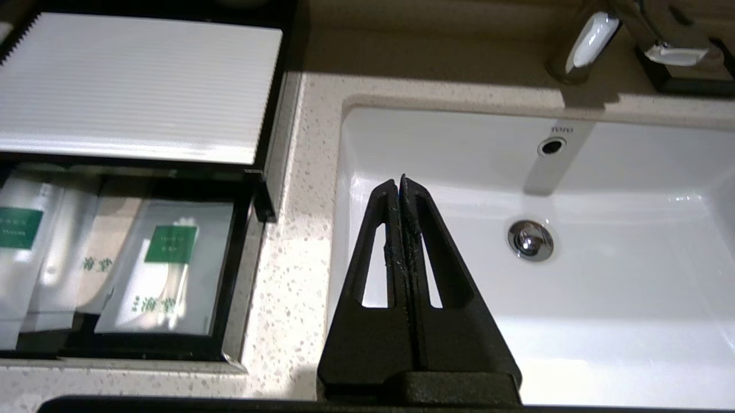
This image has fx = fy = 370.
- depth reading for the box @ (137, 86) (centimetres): 26.7
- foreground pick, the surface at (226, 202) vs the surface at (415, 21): surface at (226, 202)
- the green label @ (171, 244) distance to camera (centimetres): 25.3
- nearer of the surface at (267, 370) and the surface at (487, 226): surface at (267, 370)
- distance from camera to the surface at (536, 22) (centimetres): 40.7
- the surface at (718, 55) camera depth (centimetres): 40.5
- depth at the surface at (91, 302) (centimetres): 23.5
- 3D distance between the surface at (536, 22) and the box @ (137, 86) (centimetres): 39.8
